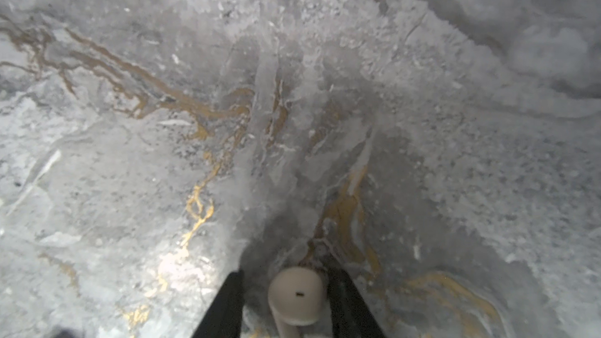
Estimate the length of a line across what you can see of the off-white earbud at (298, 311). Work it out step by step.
Actual span: about 1.7 cm
Opposite edges: (274, 320), (324, 303)
Apparent span = sqrt((324 - 274)^2 + (320 - 303)^2) = 53 px
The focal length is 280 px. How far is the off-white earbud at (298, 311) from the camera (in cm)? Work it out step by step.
Depth = focal length * actual span / apparent span = 280 * 1.7 / 53 = 9.0 cm
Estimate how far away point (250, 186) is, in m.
0.096
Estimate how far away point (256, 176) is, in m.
0.096
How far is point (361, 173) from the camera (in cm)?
9.4
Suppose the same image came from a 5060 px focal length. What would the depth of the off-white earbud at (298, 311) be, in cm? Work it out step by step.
Depth = focal length * actual span / apparent span = 5060 * 1.7 / 53 = 162.3 cm
